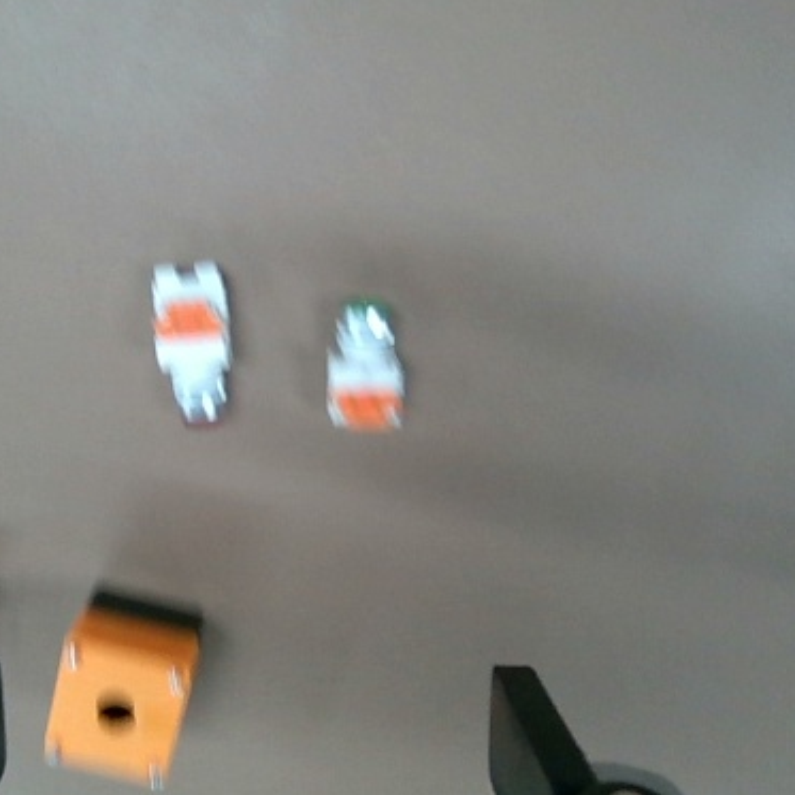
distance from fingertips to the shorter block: 288mm
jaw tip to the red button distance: 292mm
